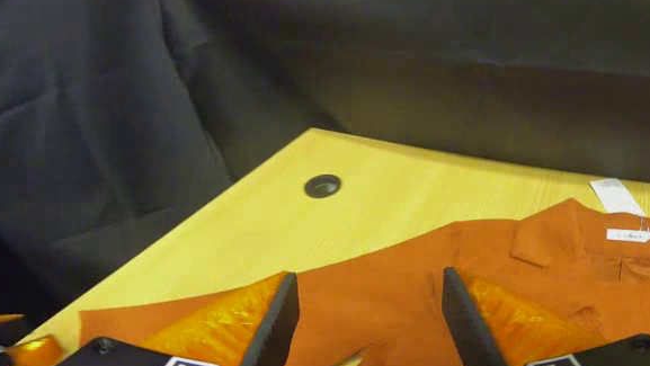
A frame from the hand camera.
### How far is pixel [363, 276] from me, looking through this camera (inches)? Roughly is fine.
15 inches.

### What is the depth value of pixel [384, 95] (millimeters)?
482 millimeters.

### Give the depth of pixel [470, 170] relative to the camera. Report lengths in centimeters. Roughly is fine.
48 centimeters.

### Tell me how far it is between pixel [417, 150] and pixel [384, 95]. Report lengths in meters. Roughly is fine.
0.12 meters.

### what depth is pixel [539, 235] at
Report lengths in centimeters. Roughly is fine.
34 centimeters.

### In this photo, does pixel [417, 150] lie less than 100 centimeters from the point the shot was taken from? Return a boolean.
True

